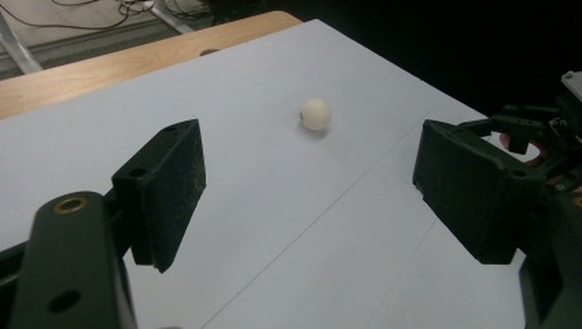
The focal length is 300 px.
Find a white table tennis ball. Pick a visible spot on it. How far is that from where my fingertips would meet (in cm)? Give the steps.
Where the fingertips would meet: pixel (303, 151), depth ≈ 10.8 cm
White table tennis ball: pixel (316, 111), depth ≈ 36.2 cm
Ahead = object depth − fingertip depth = 36.2 − 10.8 = 25.4 cm
Right of the fingertips ≈ 2.6 cm
Down from the fingertips ≈ -5.9 cm
Distance = √(ahead² + right² + down²) = √(25.4² + 2.6² + (-5.9)²) = 26.2 cm
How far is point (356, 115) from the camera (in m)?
0.43
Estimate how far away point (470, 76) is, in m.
1.03
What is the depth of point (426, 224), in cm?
32.6
